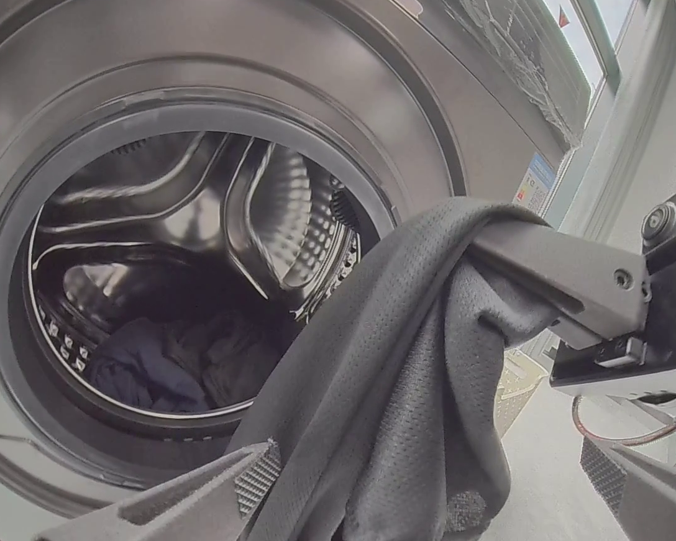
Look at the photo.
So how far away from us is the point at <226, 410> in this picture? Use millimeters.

roughly 355 mm

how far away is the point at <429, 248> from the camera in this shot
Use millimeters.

roughly 94 mm

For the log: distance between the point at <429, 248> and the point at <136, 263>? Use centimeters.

roughly 47.5 cm

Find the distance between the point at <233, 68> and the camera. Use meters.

roughly 0.165 m

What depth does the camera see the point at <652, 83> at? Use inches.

roughly 44.9 in

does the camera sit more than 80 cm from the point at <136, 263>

nope

